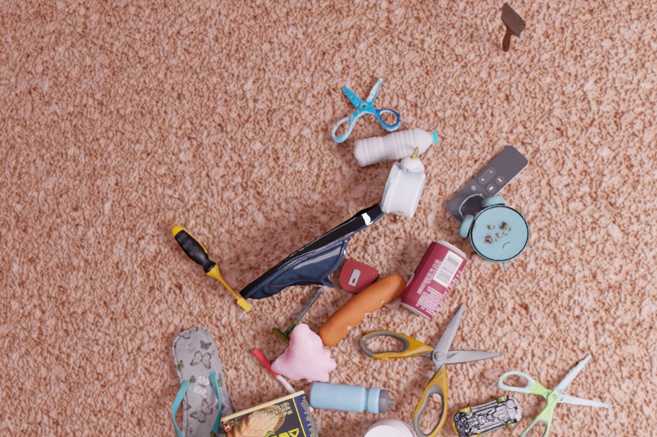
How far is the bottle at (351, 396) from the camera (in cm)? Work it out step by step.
Edges: (308, 394), (394, 402)
Actual span across the view ≈ 13.3 cm
Span in the image = √((394 - 308)² + (402 - 394)²) = 86 px
Focal length ≈ 700 px
Distance from the camera = focal length · actual span / span in the image = 700 · 13.3 / 86 = 108.3 cm
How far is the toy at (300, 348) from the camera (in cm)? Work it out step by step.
Edges: (290, 338), (336, 367)
Actual span across the view ≈ 8.5 cm
Span in the image = √((336 - 290)² + (367 - 338)²) = 54 px
Distance from the camera = focal length · actual span / span in the image = 700 · 8.5 / 54 = 110.2 cm
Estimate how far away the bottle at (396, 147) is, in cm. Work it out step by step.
Edges: (353, 155), (437, 135)
Actual span across the view ≈ 13.9 cm
Span in the image = √((437 - 353)² + (155 - 135)²) = 86 px
Distance from the camera = focal length · actual span / span in the image = 700 · 13.9 / 86 = 113.1 cm
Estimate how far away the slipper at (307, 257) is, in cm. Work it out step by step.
Edges: (245, 298), (383, 212)
Actual span across the view ≈ 25.4 cm
Span in the image = √((383 - 245)² + (298 - 212)²) = 163 px
Distance from the camera = focal length · actual span / span in the image = 700 · 25.4 / 163 = 109.1 cm
